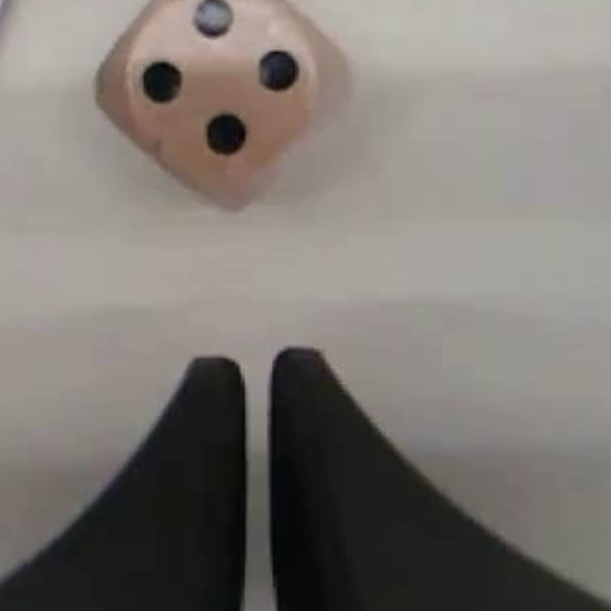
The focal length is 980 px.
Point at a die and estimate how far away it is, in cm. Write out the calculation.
Pixel: (221, 76)
Opposite edges: (154, 157), (288, 2)
Apparent size = sqrt((288 - 154)^2 + (157 - 2)^2) = 205 px
Real size: about 2.8 cm
Distance from the camera = focal length * real size / apparent size = 980 * 2.8 / 205 = 13.4 cm
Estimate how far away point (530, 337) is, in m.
0.166
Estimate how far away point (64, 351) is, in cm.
16.9
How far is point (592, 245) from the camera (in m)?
0.164
